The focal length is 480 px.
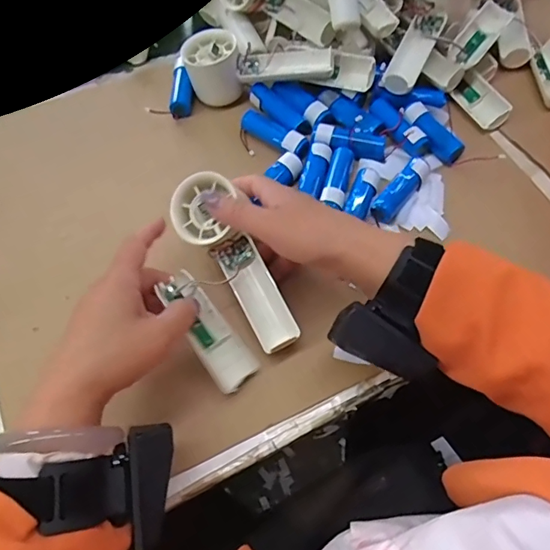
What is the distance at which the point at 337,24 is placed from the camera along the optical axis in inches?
18.25

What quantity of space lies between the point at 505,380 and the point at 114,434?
247 mm

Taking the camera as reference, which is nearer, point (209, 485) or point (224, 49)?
point (209, 485)

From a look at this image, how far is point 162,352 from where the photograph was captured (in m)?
0.306

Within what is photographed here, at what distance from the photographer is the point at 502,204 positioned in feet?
1.530

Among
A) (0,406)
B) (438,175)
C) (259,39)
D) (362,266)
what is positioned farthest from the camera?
(259,39)

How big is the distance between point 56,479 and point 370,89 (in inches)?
17.59

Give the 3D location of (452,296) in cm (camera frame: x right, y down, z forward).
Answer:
(11.3, 1.4, 30.5)

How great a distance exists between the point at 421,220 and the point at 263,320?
176 mm

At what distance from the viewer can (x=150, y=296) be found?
362 millimetres

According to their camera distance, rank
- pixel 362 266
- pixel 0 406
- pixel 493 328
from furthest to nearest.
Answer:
1. pixel 0 406
2. pixel 362 266
3. pixel 493 328

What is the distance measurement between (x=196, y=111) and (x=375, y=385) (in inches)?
13.15

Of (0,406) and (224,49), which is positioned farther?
(224,49)

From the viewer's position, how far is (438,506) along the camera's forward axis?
405mm

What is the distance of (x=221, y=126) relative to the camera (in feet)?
1.638

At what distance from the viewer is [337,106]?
1.627 ft

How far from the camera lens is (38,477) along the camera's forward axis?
0.833ft

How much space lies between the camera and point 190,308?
34.5 cm

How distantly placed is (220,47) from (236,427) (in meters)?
0.367

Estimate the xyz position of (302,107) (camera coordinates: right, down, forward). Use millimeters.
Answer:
(29, -171, 491)

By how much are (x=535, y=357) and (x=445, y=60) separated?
0.342 m

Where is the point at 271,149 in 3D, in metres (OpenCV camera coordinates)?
(-0.004, -0.127, 0.485)

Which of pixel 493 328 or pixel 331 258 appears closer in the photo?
pixel 493 328
